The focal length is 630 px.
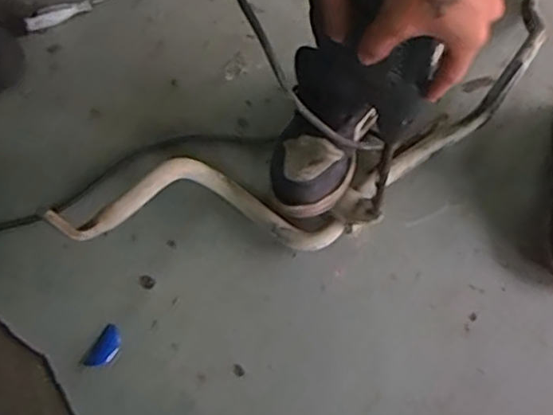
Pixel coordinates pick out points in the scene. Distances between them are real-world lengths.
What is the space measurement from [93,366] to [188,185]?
257 mm

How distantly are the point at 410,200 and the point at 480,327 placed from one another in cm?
18.8

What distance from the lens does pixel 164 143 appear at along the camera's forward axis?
891mm

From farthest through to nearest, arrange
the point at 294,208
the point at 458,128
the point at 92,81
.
the point at 92,81
the point at 458,128
the point at 294,208

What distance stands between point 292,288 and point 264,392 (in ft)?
0.428

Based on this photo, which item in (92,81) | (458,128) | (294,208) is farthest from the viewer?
(92,81)

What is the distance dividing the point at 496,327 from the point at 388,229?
182 mm

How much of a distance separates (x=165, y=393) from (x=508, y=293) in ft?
1.447

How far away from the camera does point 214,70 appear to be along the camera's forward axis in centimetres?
94.3

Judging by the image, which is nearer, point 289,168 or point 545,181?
point 289,168

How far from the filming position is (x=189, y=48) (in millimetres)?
965

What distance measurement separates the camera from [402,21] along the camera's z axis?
16.29 inches

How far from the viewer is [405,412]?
75.1cm

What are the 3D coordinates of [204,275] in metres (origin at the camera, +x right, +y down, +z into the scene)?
(-0.092, 0.086, 0.809)

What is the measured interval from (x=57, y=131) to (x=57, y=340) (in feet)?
1.000

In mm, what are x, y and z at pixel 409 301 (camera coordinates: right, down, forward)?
(168, 119, 800)

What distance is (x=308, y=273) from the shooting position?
810 mm

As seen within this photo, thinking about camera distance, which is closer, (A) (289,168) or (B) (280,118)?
(A) (289,168)

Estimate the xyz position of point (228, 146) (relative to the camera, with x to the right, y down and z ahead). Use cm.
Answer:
(-6.7, -8.5, 88.1)

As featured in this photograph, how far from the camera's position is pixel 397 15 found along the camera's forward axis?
1.358 feet

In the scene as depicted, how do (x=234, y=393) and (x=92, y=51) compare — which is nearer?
(x=234, y=393)

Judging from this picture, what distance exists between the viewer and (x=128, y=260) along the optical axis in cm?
83.5

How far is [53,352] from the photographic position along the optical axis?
782 millimetres
